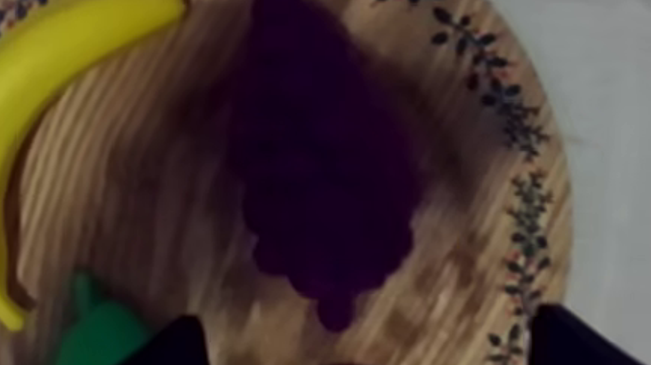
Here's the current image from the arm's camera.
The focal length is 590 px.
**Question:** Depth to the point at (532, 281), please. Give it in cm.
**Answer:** ~25 centimetres

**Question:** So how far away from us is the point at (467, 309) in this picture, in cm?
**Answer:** ~25 centimetres

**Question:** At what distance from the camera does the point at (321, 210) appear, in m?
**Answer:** ~0.19 metres

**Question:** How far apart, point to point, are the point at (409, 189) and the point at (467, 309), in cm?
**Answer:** ~8 centimetres

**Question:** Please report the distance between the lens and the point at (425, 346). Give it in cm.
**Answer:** ~25 centimetres

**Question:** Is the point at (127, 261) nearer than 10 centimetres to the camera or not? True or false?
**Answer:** false

